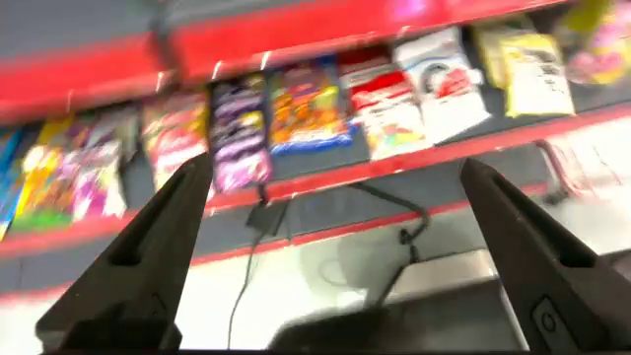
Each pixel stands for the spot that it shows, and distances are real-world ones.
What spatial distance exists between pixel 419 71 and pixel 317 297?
755mm

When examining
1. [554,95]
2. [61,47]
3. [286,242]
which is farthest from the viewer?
[286,242]

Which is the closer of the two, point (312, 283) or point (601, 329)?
point (601, 329)

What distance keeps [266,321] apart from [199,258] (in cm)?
29.8

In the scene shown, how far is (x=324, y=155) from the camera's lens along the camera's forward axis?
663 millimetres

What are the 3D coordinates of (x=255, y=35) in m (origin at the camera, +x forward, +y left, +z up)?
(0.277, 0.051, 0.128)

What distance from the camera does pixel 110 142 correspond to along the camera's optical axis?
0.679m

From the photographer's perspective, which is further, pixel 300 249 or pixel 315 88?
pixel 300 249

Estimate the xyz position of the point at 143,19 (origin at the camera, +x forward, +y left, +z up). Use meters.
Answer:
(0.272, 0.146, 0.141)

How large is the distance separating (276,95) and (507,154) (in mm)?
824

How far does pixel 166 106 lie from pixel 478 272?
2.909ft

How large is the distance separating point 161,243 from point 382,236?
106.3 centimetres

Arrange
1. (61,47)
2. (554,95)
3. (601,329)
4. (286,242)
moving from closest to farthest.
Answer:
(601,329), (61,47), (554,95), (286,242)

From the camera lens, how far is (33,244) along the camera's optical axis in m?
0.688

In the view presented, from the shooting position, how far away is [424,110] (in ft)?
2.177

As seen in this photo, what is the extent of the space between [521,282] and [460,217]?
1.106 meters

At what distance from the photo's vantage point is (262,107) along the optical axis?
0.675 meters

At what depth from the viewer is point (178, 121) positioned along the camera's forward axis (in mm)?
665

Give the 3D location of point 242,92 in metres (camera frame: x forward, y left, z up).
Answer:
(0.695, 0.158, 0.198)

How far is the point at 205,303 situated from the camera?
1.048m

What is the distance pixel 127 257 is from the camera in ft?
0.265

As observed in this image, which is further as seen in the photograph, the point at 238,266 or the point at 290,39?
the point at 238,266

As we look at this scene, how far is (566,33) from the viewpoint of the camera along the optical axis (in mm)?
692
